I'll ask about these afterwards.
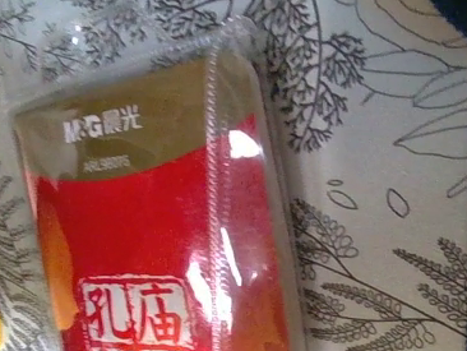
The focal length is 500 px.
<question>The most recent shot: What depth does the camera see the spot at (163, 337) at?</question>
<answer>~11.2 centimeters.</answer>
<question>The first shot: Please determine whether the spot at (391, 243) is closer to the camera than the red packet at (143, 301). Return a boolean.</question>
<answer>True</answer>
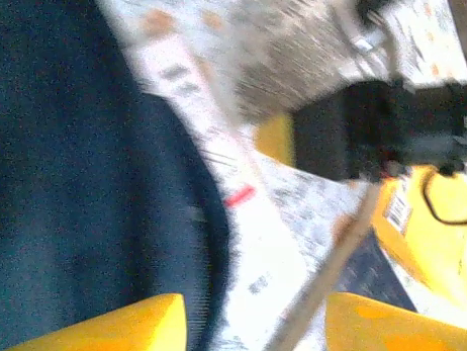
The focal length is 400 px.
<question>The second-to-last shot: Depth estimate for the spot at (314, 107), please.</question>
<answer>~9.6 centimeters.</answer>
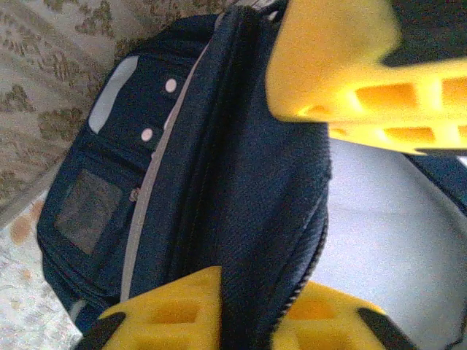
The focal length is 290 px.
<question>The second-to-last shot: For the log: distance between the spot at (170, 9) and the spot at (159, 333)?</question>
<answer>~25.1 centimeters.</answer>
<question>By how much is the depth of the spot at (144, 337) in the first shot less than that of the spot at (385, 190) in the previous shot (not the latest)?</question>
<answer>26.2 centimeters.</answer>
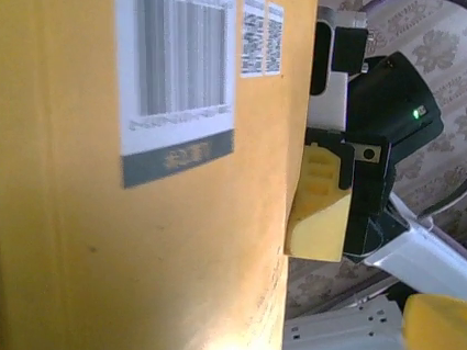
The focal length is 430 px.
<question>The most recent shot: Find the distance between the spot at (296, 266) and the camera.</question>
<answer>~82.3 centimeters.</answer>
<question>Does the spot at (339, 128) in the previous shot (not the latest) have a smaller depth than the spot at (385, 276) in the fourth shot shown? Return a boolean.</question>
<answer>True</answer>
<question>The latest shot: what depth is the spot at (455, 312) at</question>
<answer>~8.0 centimeters.</answer>
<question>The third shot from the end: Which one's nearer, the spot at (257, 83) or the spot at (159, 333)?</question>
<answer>The spot at (159, 333).</answer>
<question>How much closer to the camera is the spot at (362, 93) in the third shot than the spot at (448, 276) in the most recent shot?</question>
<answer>38.4 centimeters.</answer>
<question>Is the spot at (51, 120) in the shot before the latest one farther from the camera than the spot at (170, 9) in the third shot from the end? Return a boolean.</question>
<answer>True</answer>
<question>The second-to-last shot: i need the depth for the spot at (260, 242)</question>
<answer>~7.0 centimeters.</answer>
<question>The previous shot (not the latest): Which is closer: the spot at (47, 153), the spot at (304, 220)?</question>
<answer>The spot at (304, 220).</answer>
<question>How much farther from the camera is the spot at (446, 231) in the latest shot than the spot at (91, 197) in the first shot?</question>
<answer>68.1 centimeters.</answer>
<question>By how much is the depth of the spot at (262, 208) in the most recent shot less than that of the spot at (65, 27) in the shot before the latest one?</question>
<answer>18.1 centimeters.</answer>
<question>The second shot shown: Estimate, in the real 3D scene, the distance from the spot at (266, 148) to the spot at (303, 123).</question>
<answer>~3.4 centimeters.</answer>
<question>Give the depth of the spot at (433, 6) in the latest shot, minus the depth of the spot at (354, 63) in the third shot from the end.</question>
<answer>25.0 centimeters.</answer>
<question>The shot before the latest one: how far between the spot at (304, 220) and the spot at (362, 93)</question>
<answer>~2.8 centimeters.</answer>
